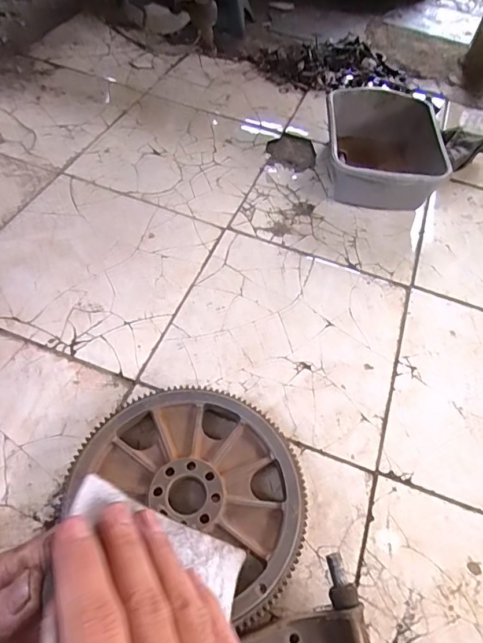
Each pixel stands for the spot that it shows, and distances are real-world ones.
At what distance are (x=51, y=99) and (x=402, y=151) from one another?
0.893 m

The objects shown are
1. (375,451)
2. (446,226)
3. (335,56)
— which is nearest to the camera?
(375,451)

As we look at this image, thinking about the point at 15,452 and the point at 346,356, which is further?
the point at 346,356

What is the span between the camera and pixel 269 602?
21.91 inches

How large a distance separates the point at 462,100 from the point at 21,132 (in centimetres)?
121.1

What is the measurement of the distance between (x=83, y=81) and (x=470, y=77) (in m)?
1.154

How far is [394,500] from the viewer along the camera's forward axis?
674mm

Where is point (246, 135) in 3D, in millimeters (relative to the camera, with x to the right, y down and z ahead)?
(12, -489, 1185)

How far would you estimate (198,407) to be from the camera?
26.98 inches

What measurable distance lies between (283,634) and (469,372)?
52.9 cm

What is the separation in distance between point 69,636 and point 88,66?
1.386 meters

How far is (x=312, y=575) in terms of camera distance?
61.0 centimetres

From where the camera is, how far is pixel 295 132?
120.1 cm

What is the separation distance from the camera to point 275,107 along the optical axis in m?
1.257

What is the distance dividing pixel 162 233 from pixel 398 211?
21.03 inches

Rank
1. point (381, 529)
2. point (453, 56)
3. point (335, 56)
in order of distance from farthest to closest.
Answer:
1. point (453, 56)
2. point (335, 56)
3. point (381, 529)

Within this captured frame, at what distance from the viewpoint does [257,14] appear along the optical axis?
57.96 inches

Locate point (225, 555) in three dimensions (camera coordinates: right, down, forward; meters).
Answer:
(-0.008, 0.123, 0.240)

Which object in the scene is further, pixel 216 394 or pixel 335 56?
pixel 335 56

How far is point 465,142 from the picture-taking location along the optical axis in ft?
3.610

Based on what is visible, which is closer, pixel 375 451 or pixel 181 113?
pixel 375 451

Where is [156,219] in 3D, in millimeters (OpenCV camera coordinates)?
(-182, -219, 973)

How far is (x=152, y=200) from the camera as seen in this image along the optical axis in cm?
100.4
